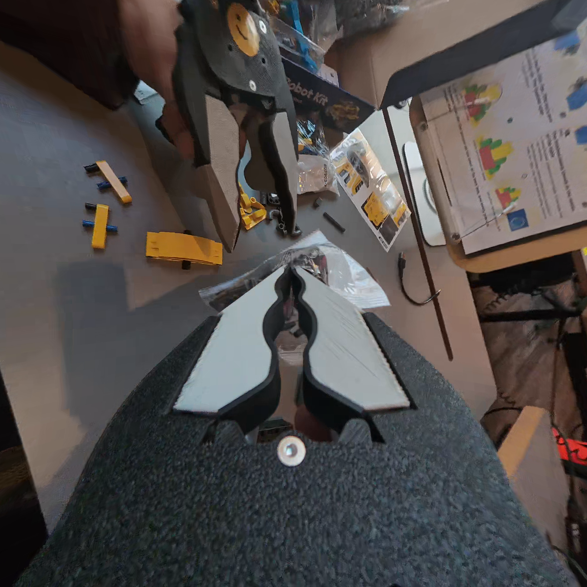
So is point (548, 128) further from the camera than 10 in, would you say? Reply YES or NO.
YES
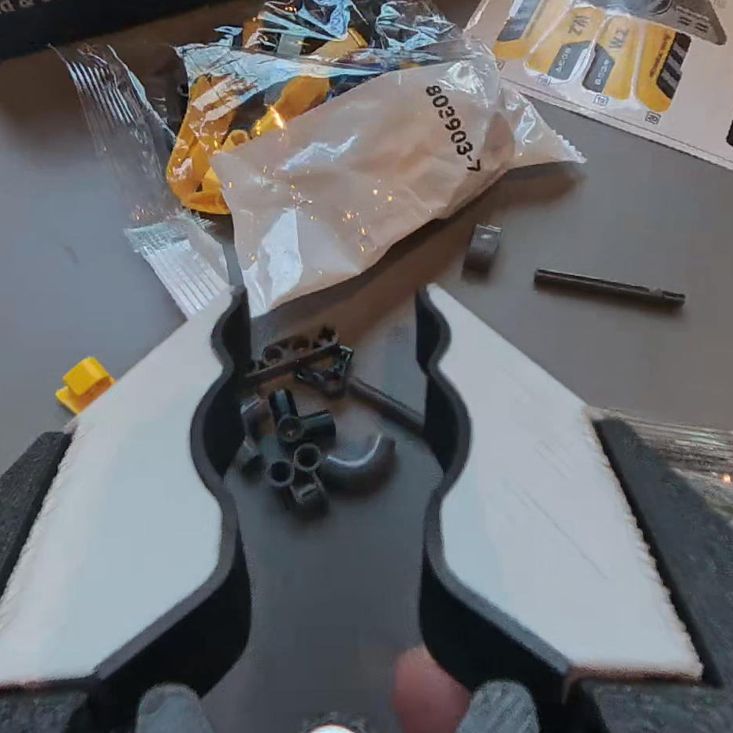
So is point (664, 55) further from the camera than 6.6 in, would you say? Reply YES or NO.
YES
